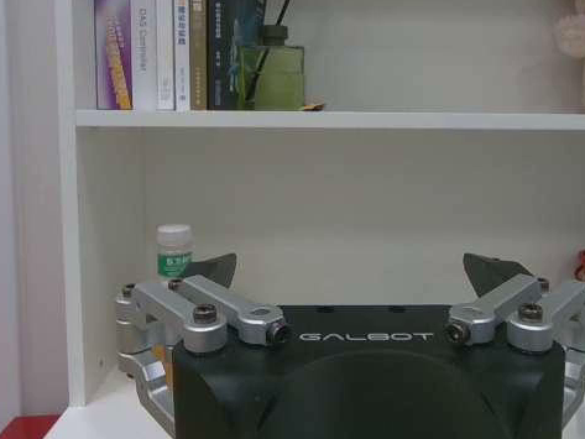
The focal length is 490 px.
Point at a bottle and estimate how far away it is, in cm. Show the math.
Location: (173, 238)
Opposite edges: (158, 252), (191, 252)
Size in the image = 191 - 158 = 33 px
Actual size ~ 3.7 cm
Depth = focal length * actual size / size in the image = 490 * 3.7 / 33 = 54.9 cm
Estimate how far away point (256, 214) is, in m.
0.80
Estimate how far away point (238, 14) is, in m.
0.64
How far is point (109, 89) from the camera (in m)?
0.59
